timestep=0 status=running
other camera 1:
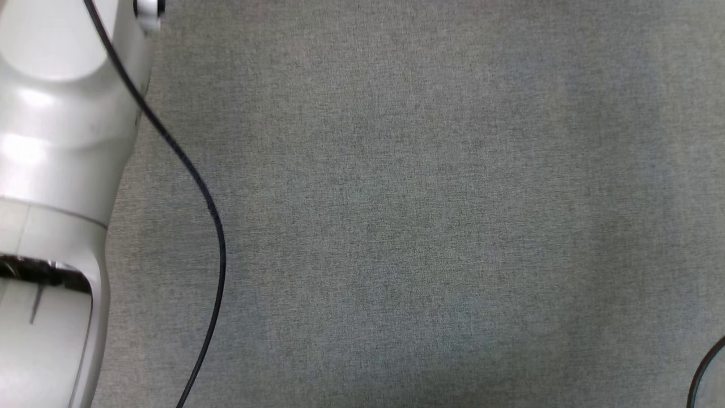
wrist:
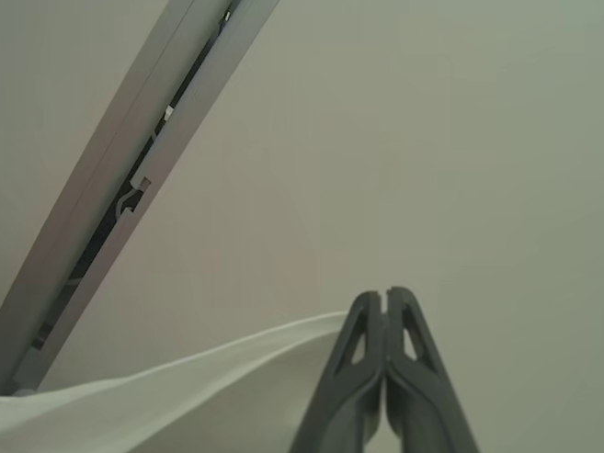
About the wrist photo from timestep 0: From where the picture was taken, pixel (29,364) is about 50.8 centimetres away.
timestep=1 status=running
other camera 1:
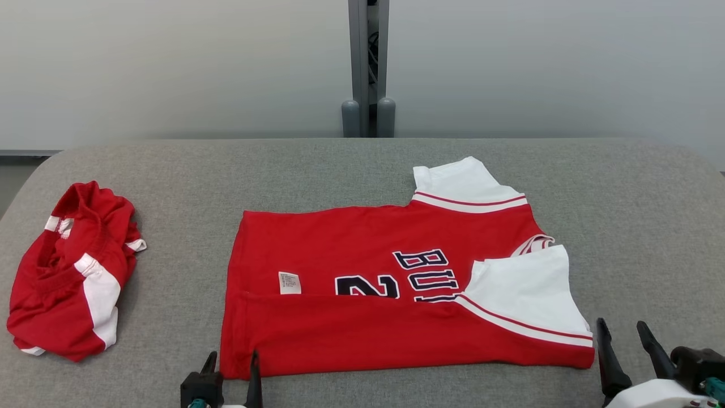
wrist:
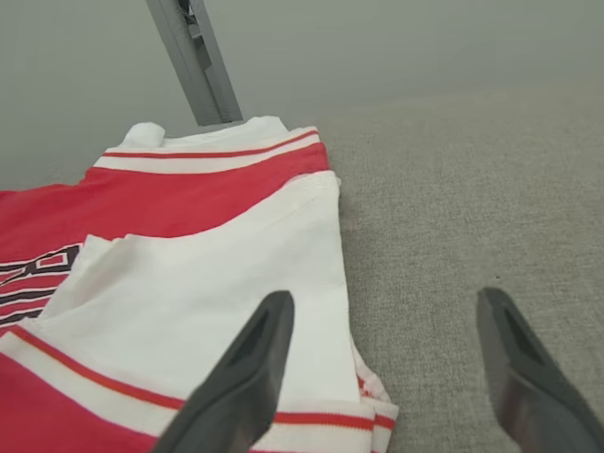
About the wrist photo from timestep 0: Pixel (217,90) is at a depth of 41.0 centimetres.
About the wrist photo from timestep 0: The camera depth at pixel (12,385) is 51.9 centimetres.
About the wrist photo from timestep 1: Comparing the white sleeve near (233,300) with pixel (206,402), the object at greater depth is the white sleeve near (233,300).
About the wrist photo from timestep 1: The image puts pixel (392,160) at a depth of 28.6 centimetres.
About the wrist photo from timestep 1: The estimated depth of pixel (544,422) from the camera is 6.6 centimetres.
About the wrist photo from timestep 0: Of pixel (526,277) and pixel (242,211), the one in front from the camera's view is pixel (526,277).
